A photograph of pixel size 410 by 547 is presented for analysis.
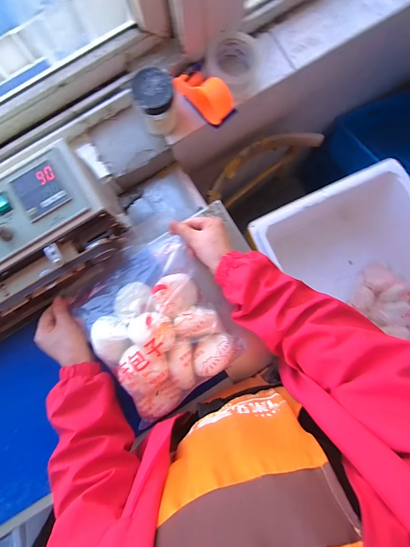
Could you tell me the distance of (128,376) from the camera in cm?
42.7

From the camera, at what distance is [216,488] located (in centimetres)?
23.5

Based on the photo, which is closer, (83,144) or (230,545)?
(230,545)

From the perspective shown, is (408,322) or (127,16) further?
(408,322)

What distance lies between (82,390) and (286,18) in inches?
34.77

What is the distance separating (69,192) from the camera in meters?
0.43

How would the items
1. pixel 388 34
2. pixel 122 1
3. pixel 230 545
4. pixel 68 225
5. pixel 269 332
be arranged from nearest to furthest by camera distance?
pixel 230 545 → pixel 269 332 → pixel 68 225 → pixel 122 1 → pixel 388 34

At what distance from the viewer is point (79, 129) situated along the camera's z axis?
0.62 meters

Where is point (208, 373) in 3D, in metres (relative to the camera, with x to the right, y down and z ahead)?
(0.006, 0.152, 0.431)

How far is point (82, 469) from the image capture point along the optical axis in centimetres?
37.4

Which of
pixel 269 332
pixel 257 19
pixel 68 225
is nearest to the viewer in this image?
pixel 269 332

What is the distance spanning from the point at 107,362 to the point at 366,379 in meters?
0.36

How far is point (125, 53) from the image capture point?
0.59 m

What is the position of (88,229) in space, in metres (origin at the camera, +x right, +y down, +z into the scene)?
(-0.189, -0.072, 0.462)

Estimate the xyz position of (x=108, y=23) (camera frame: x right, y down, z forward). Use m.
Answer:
(-0.185, -0.480, 0.546)

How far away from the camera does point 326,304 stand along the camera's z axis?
37.6 centimetres

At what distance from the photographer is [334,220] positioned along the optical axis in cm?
98.1

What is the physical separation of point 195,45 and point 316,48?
28.2 cm

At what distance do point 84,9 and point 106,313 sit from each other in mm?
543

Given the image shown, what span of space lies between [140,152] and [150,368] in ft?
1.55

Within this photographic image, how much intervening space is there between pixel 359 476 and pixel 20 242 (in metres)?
0.49

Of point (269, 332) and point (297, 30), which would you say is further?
point (297, 30)

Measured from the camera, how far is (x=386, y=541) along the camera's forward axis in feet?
0.55
